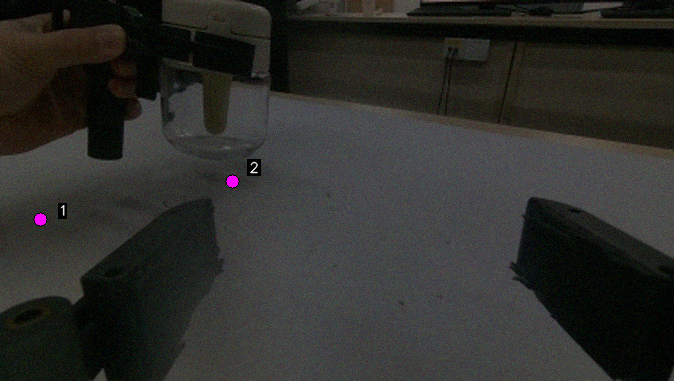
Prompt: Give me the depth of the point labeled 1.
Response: 26.1 centimetres

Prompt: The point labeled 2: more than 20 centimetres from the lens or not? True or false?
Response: true

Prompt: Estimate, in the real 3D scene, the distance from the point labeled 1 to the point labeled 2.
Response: 14.5 centimetres

